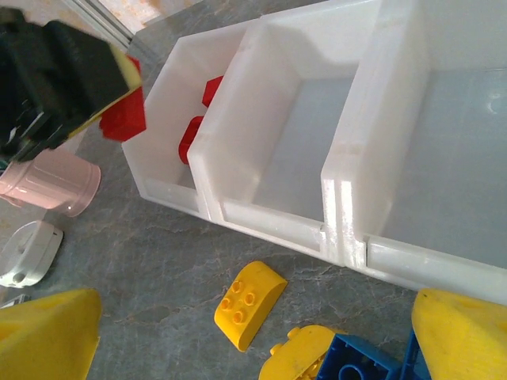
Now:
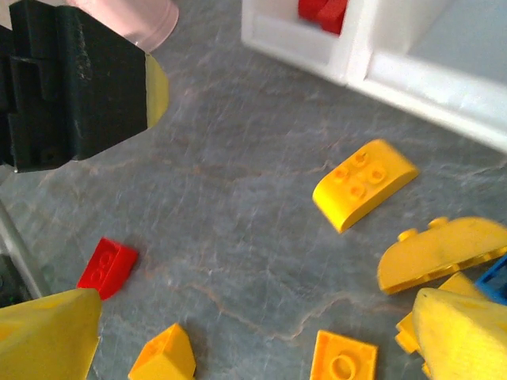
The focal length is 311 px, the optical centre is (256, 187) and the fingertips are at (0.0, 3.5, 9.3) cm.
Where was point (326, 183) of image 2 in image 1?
[219, 312]
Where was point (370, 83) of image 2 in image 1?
[229, 223]
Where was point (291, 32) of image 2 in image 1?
[171, 189]
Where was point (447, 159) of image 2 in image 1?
[304, 265]
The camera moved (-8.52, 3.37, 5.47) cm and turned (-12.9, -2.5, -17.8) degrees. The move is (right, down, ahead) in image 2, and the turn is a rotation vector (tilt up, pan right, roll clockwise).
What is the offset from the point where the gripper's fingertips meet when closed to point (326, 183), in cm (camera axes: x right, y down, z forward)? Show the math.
Same point in image 1: (219, 312)
Lens distortion: small
With the camera's turn undone = (219, 312) rotated by (12.9, 2.5, 17.8) degrees = (211, 223)
Parallax in x = 211 - 326 = -115 px
Pixels from centre = 211 - 256 = -45 px
Depth = (focal length * move right - pixels from centre * move ahead) / parallax = (311 * (-8.52) - (-45) * 5.47) / (-115) = (-2649.72 - (-246.15)) / (-115) = -2403.57 / (-115) = 20.9 cm
Right of the camera = (x - centre x) * depth / focal length = (326 - 256) * 20.9 / 311 = 4.7 cm
Down from the camera = (y - centre y) * depth / focal length = (183 - 187) * 20.9 / 311 = -0.3 cm
From the fingertips = (right, down, depth) - fingertips = (4.7, -0.3, 20.9) - (0.0, 3.5, 9.3) = (4.7, -3.8, 11.6) cm
If I closed now, would that point be between the fingertips? no
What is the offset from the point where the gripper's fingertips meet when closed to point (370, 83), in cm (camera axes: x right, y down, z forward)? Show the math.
Same point in image 1: (229, 223)
Lens distortion: small
With the camera's turn undone = (229, 223) rotated by (12.9, 2.5, 17.8) degrees = (244, 146)
Parallax in x = 244 - 370 = -126 px
Pixels from centre = 244 - 256 = -12 px
Depth = (focal length * move right - pixels from centre * move ahead) / parallax = (311 * (-8.52) - (-12) * 5.47) / (-126) = (-2649.72 - (-65.64)) / (-126) = -2584.08 / (-126) = 20.5 cm
Right of the camera = (x - centre x) * depth / focal length = (370 - 256) * 20.5 / 311 = 7.5 cm
Down from the camera = (y - centre y) * depth / focal length = (83 - 187) * 20.5 / 311 = -6.9 cm
From the fingertips = (right, down, depth) - fingertips = (7.5, -6.9, 20.5) - (0.0, 3.5, 9.3) = (7.5, -10.4, 11.2) cm
If I closed now, would that point be between the fingertips? no
